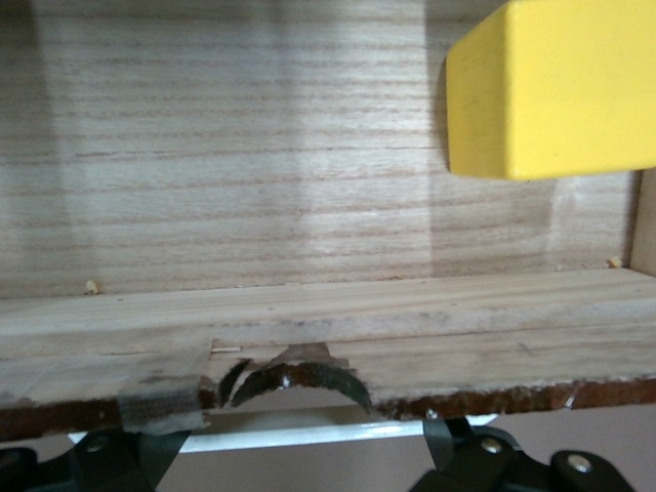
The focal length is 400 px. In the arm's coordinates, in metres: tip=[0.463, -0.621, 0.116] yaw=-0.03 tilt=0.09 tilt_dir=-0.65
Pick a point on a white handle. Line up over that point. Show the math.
White handle: at (306, 432)
Going straight down, the gripper lands at: (306, 400)
Gap right in the picture: about 0.000 m
Gap up in the picture: about -0.009 m
Picture right, in the arm's axes = (cos(yaw), sin(yaw)) = (cos(-0.03), sin(-0.03)) = (1.000, -0.030)
Picture up, in the arm's axes = (-sin(yaw), cos(yaw)) = (0.030, 1.000)
Move = gap right * picture right + gap up * picture up = 0.000 * (1.000, -0.030) + (-0.009) * (0.030, 1.000) = (0.000, -0.009) m
Goal = tip + move = (0.463, -0.621) + (0.000, -0.009) = (0.463, -0.630) m
Length of the move = sqrt(0.000^2 + (-0.009)^2) = 0.009 m
Already lined up (within 0.02 m)? 0.009 < 0.02, so yes
